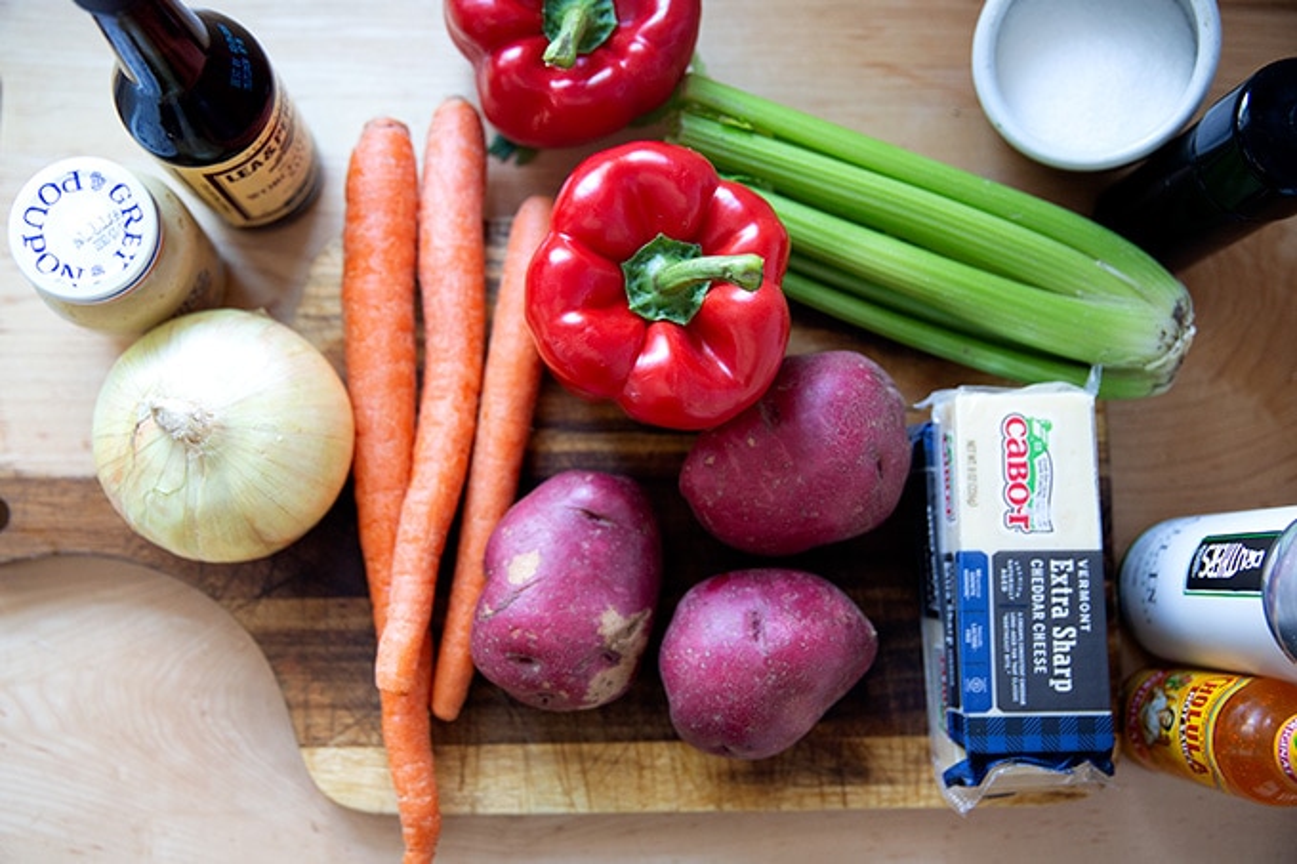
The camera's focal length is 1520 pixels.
<question>Along the viewing direction, how far away is the red potato near x=569, y=592 in centimetres? Leave out the unit.</question>
<answer>50.0</answer>
<question>Give me the range from the camera to the red bell pepper near x=660, y=287. (Unit: centimetres) Leave out the unit.</question>
<answer>48.3</answer>
<question>Tell me how far into the scene the yellow onion sits, measured from the camera. (Unit: centimetres) Leave out the unit.</question>
<answer>49.4</answer>
<question>Estimate the distance from the camera to the grey poupon mustard jar. (Unit: centimetres) Leave out the unit.</question>
<answer>49.2</answer>
<question>Is the celery bunch less than 130 cm from the camera?</question>
<answer>yes</answer>
